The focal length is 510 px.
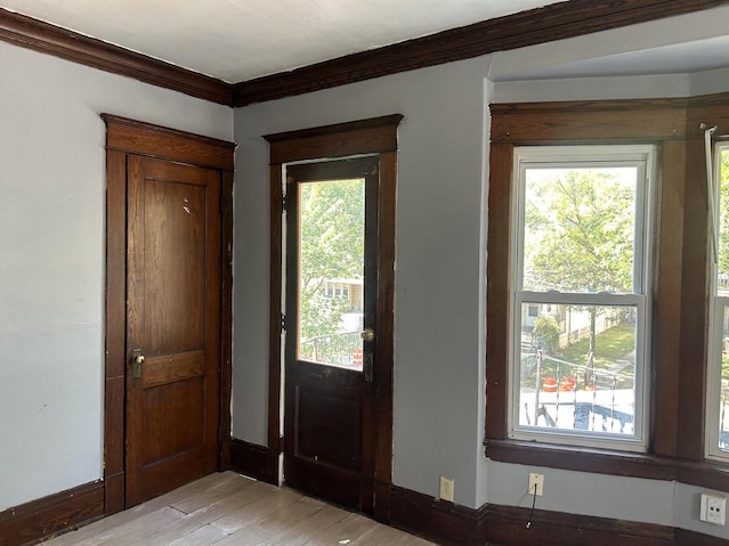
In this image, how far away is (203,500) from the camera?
3007 mm

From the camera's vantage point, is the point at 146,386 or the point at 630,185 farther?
the point at 146,386

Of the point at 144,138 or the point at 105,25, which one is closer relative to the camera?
the point at 105,25

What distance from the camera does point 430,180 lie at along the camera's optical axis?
2616 mm

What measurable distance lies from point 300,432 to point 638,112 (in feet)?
8.35

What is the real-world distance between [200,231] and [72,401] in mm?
1199

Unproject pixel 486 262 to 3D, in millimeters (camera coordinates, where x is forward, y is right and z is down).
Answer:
(2549, 606, -51)

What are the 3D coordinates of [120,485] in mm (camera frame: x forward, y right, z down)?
(2862, -1362, 1184)

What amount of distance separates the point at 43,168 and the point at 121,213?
44 centimetres

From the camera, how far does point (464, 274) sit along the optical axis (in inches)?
99.5

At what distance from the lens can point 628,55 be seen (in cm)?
216

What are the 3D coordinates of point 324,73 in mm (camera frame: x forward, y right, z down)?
(2924, -228, -1138)

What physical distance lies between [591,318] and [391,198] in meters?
1.17

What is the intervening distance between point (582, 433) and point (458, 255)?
3.53 feet

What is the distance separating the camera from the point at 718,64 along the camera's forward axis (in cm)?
222

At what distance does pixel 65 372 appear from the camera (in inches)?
103

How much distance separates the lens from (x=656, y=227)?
2.43m

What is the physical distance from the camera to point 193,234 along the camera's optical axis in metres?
3.21

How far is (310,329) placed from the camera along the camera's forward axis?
314cm

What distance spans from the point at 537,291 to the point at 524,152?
27.7 inches
